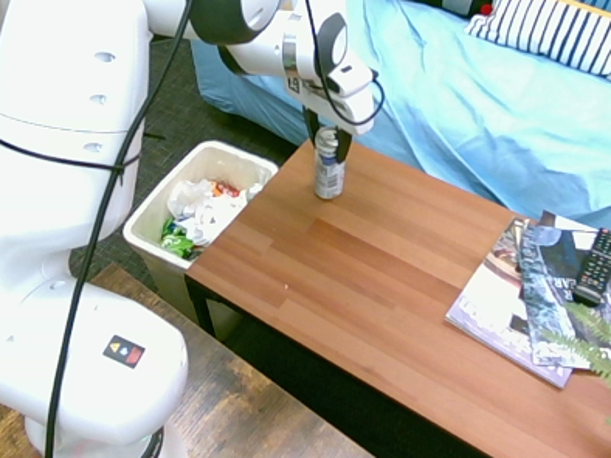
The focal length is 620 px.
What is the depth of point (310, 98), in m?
1.062
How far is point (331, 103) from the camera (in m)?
1.017
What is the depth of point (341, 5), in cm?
91.8
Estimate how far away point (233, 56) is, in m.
0.879
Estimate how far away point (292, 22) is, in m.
0.858
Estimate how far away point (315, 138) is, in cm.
114.4
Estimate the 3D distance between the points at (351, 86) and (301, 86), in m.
0.141
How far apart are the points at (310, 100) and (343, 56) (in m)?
0.174
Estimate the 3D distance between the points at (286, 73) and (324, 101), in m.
0.159
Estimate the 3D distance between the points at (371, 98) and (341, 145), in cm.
11.8
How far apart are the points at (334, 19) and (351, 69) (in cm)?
11.7
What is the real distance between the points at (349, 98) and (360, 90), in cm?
2.5
